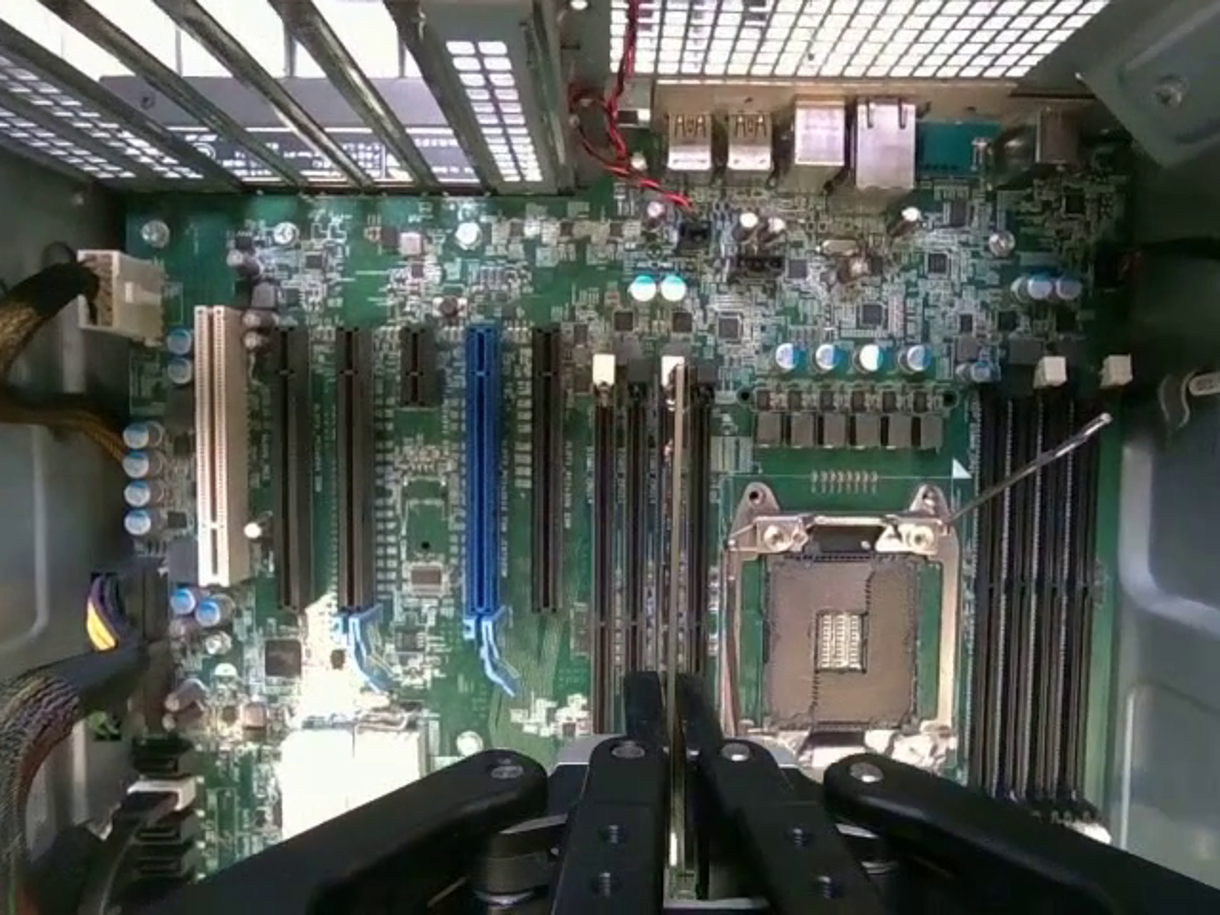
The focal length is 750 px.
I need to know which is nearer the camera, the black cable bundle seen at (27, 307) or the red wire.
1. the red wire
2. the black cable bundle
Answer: 2.
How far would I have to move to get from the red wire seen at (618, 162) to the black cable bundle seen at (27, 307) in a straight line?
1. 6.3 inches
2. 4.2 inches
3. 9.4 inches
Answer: 1.
